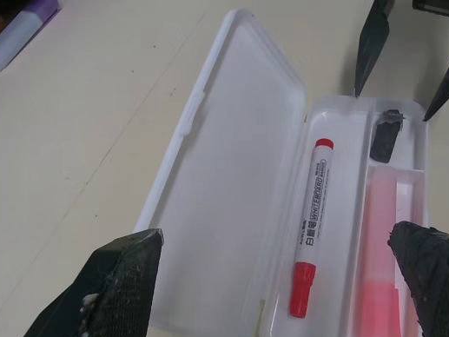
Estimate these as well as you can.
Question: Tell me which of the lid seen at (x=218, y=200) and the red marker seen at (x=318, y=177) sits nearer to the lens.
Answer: lid

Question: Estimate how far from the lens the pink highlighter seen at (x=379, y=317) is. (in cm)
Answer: 18.5

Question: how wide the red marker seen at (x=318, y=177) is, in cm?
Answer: 1.3

